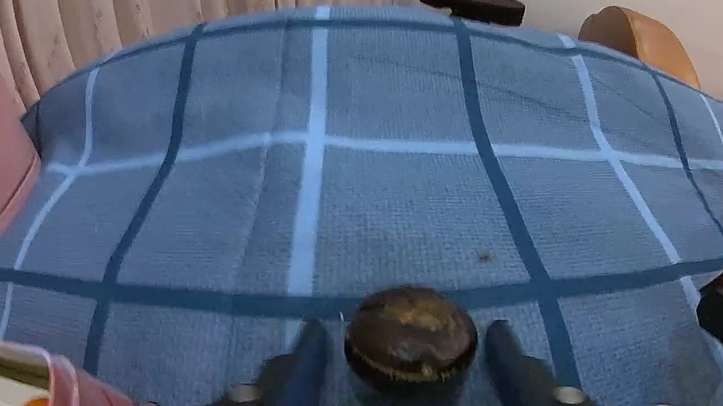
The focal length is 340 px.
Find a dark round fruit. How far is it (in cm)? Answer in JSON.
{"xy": [407, 336], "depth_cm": 10.1}
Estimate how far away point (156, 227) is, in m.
0.149
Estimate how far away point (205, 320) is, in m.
0.121
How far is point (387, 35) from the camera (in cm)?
21.4
